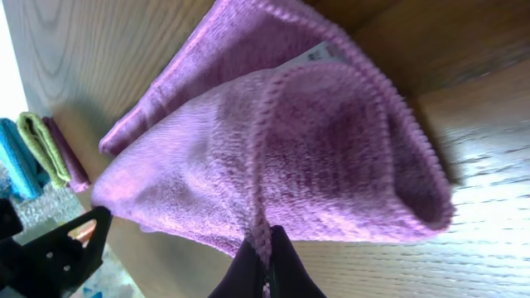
- What's the overall length of the lime-green cloth near [34, 132]?
- approximately 5.9 inches
- What is the distance between the camera and the lime-green cloth near [34, 132]?
- approximately 19.2 inches
